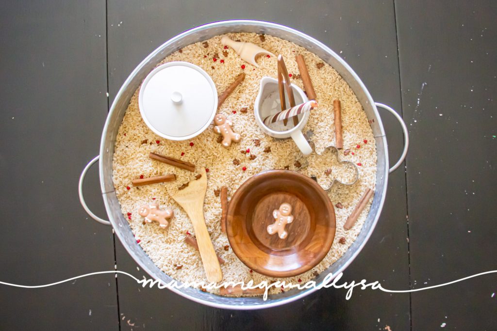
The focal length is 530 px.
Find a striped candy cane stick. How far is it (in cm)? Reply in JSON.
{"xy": [290, 112], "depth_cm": 77.0}
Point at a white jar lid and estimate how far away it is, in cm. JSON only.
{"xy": [178, 100], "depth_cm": 79.3}
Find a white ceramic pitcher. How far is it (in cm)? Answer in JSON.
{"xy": [273, 107], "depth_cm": 87.7}
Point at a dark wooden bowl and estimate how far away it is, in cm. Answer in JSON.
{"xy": [299, 230], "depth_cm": 84.8}
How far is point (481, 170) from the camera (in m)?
0.97
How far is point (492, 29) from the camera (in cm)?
98.2
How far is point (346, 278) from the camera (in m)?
0.95
